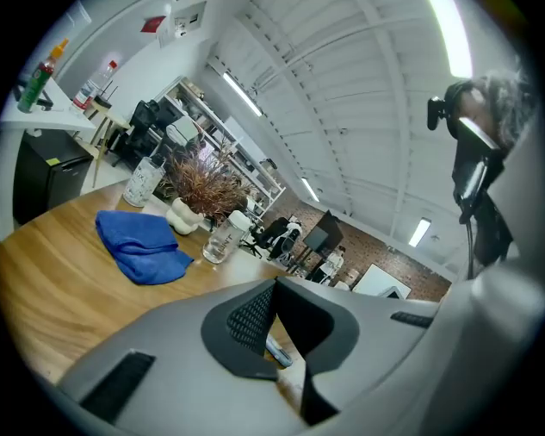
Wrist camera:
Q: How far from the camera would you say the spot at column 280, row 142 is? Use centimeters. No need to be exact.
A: 347 cm
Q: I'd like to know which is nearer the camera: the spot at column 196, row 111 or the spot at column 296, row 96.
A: The spot at column 296, row 96
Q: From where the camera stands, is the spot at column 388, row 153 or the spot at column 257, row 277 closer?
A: The spot at column 257, row 277
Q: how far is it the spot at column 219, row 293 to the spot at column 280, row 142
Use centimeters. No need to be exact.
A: 408 cm
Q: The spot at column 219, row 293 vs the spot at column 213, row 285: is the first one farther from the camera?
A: No
